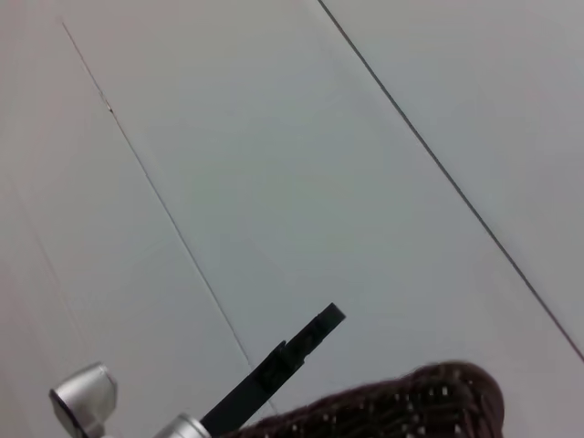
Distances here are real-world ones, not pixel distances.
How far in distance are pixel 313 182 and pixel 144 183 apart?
0.294m

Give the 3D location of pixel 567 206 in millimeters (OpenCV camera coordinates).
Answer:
(255, -13, 529)

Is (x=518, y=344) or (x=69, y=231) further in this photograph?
(x=69, y=231)

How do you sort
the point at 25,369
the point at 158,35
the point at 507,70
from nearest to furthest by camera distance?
the point at 507,70 → the point at 158,35 → the point at 25,369

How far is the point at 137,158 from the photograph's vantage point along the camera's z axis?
0.829m

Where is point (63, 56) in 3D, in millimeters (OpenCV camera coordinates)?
(-371, -260, 883)

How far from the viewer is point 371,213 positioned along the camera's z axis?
24.96 inches

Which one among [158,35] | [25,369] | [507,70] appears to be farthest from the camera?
[25,369]

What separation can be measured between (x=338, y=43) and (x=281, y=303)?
0.331m

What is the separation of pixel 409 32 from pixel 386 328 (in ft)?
1.081

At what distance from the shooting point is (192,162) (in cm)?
77.1

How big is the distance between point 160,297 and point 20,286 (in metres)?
0.387

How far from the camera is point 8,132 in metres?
1.006

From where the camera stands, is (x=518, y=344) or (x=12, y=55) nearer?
(x=518, y=344)

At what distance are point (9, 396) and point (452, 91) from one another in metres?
1.073

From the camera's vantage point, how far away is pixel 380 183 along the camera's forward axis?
621 millimetres

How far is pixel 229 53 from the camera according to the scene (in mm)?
701

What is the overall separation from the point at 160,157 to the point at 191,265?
16.4 centimetres

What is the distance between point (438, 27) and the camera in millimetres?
560

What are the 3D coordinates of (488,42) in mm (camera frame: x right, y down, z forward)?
(184, -173, 540)

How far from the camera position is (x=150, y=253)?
2.781ft

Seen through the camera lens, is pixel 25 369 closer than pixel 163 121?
No

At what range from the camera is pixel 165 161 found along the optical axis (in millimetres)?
799
